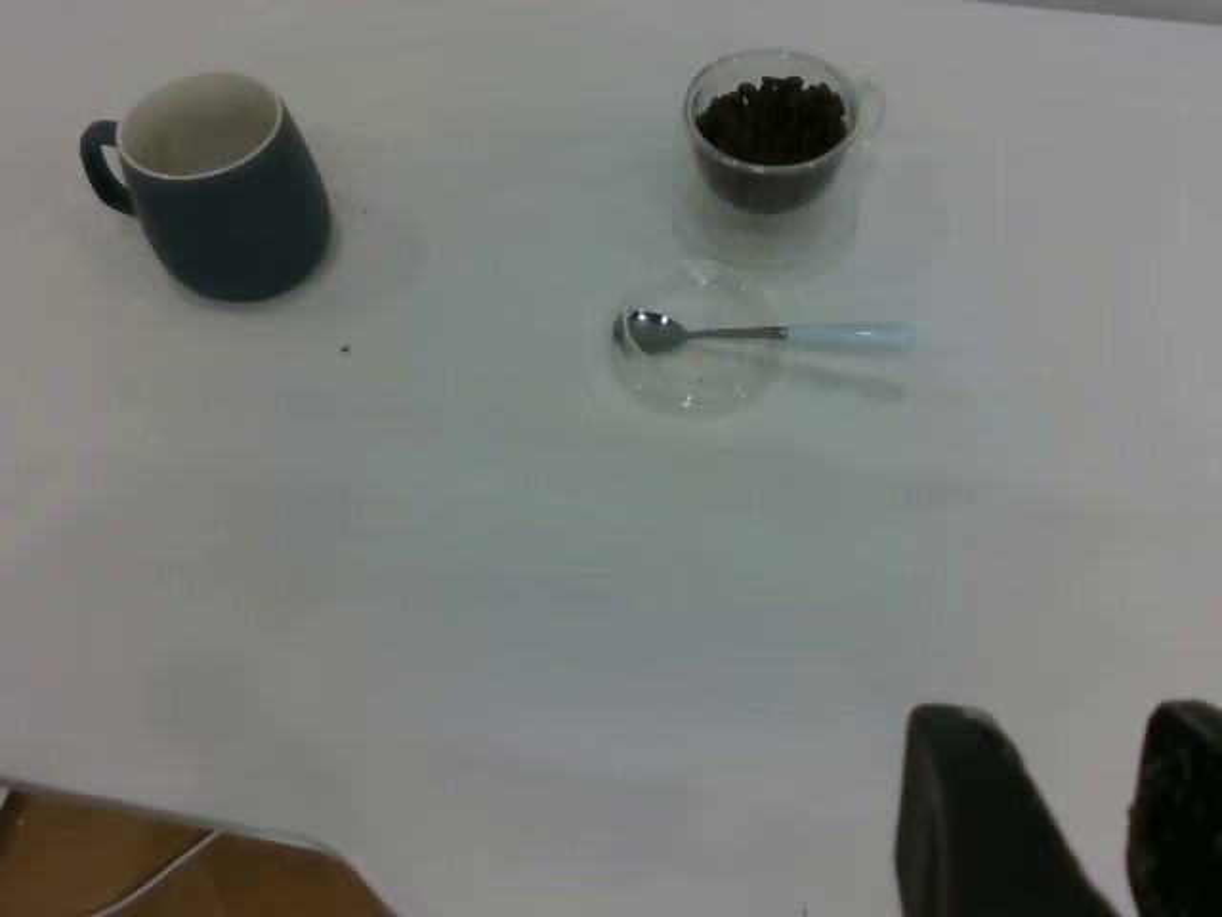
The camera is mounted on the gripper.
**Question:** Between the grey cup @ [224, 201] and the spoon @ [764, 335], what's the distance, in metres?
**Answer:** 0.266 m

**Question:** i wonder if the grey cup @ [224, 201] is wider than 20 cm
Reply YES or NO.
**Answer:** NO

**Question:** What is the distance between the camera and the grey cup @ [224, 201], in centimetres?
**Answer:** 54.5 cm

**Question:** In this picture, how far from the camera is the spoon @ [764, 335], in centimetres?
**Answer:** 58.2 cm

